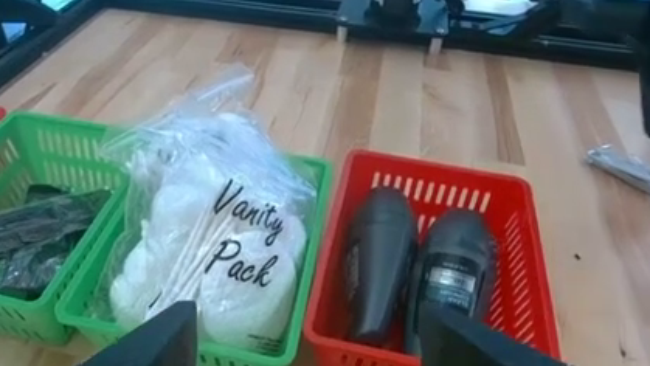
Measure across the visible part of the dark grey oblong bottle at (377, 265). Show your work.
Physical span ≈ 3.4 cm
Edges: (345, 259), (406, 272)
Span in the image = √((406 - 345)² + (272 - 259)²) = 62 px
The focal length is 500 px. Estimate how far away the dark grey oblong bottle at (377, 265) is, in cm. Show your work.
Distance from the camera = focal length × physical span / span in the image = 500 × 3.4 / 62 = 27.4 cm
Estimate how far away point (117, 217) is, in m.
0.28
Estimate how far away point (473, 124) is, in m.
0.46
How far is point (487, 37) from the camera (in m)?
0.56
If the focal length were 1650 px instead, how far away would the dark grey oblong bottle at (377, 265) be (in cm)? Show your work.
Distance from the camera = focal length × physical span / span in the image = 1650 × 3.4 / 62 = 90.5 cm
